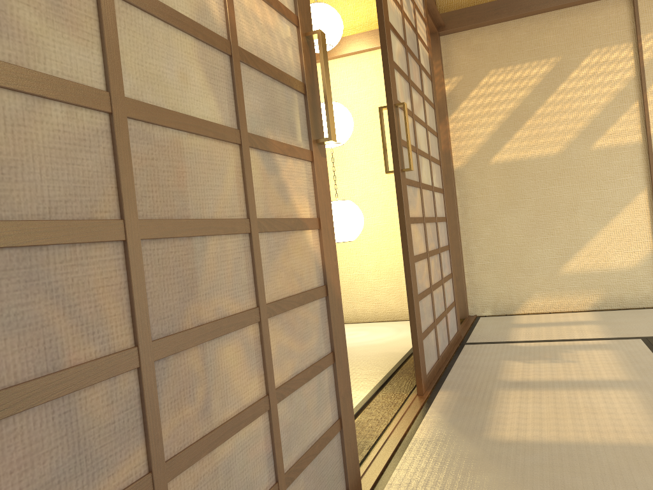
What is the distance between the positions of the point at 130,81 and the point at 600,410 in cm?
195

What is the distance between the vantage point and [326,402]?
1453mm

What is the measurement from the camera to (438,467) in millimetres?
1707

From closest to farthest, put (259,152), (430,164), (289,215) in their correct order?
(259,152), (289,215), (430,164)

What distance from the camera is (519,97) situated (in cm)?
429

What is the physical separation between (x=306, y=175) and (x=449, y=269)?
2.30 meters

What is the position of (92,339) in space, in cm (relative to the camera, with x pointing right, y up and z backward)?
(-30, -12, -73)

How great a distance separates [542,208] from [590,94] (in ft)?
2.91

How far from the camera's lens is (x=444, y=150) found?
4.40 m

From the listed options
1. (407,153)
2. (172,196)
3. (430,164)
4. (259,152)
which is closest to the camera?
(172,196)

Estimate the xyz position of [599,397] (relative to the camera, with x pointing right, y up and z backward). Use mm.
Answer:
(1060, -590, -2195)

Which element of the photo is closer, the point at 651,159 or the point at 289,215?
the point at 289,215

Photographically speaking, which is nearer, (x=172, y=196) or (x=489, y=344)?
(x=172, y=196)

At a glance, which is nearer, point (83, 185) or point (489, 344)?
point (83, 185)

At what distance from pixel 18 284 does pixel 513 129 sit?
4.19 metres

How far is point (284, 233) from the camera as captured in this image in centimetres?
131

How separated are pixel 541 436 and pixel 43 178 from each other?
1.74 metres

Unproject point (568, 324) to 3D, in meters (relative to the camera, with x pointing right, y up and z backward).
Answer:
(1.58, -0.52, -3.69)

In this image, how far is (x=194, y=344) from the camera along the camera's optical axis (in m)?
0.93

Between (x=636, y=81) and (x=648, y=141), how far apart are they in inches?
17.2

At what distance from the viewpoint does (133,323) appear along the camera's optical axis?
2.63 feet

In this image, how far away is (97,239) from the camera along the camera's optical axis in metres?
0.75

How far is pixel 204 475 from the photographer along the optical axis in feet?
3.04
